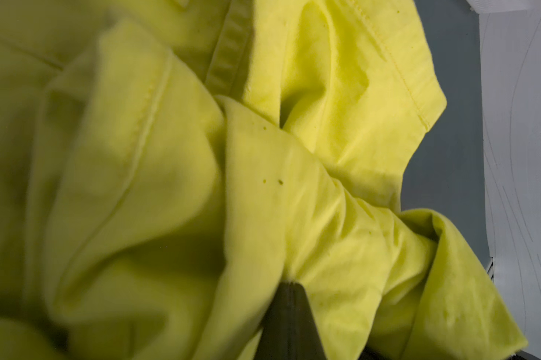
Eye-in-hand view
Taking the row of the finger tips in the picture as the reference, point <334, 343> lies below it.
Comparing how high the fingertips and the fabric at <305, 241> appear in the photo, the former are lower.
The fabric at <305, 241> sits 22 millimeters from the gripper's fingertips.
